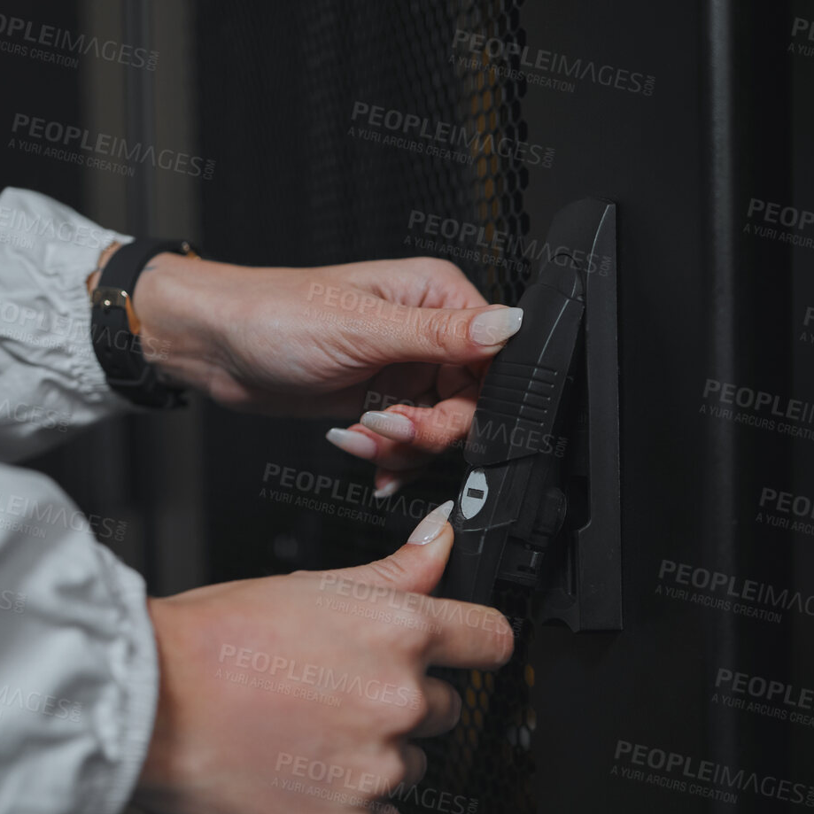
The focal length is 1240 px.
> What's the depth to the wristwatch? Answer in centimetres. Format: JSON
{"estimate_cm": 43.9}
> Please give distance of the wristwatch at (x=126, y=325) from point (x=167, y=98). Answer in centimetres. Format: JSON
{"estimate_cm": 22.1}
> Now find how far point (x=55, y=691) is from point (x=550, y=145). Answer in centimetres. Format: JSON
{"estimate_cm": 18.2}
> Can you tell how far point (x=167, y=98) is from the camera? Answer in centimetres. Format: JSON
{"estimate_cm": 61.1}
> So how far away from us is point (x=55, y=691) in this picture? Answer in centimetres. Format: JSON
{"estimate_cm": 24.6}
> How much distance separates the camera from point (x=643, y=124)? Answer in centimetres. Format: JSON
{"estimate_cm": 28.5}
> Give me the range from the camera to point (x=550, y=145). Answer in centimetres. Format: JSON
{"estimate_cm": 31.5}
